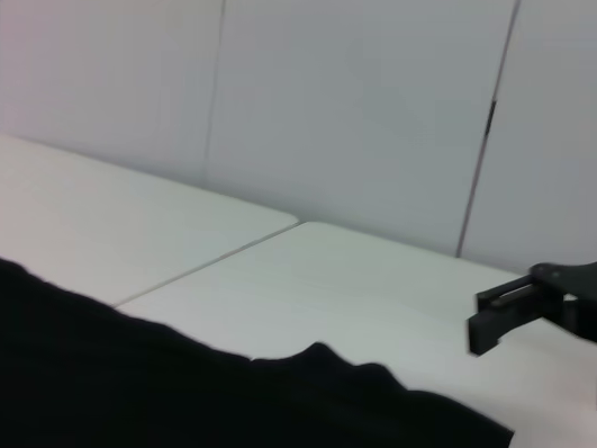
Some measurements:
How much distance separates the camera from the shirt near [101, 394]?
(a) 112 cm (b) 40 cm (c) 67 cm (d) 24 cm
(b) 40 cm
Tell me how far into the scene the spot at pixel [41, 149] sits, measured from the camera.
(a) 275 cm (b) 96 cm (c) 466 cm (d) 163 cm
(b) 96 cm
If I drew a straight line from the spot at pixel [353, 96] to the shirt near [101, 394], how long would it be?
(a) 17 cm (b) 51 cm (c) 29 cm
(b) 51 cm
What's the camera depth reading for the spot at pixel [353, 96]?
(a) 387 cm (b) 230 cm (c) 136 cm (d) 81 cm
(d) 81 cm
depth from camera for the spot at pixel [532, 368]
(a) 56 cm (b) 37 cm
(a) 56 cm
